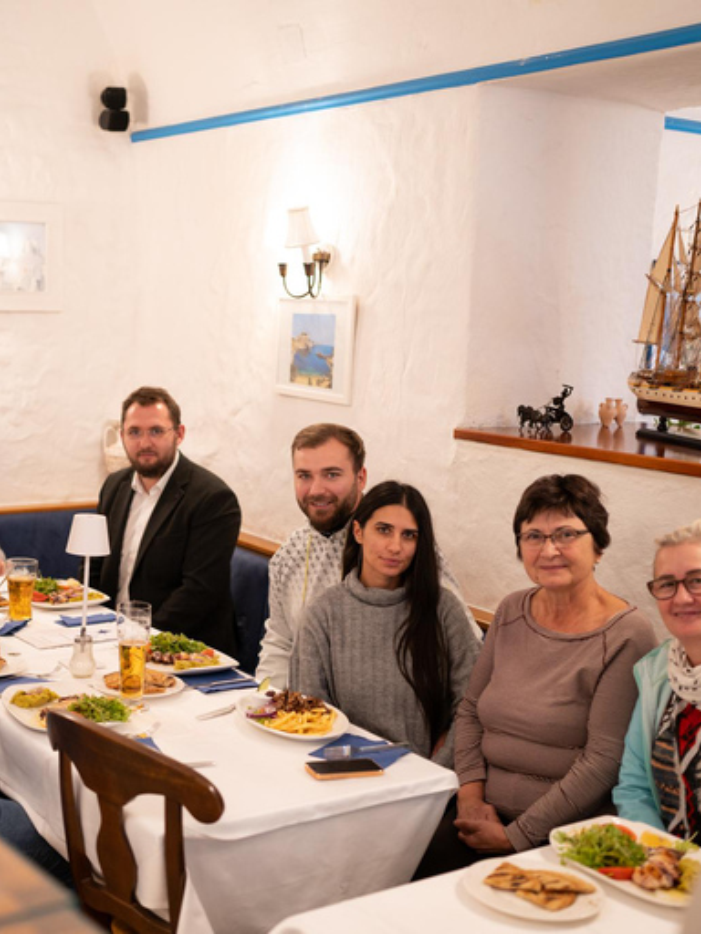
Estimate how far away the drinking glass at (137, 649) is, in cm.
300.8
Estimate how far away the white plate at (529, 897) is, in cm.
194.8
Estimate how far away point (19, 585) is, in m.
3.852
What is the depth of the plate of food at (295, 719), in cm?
286.7
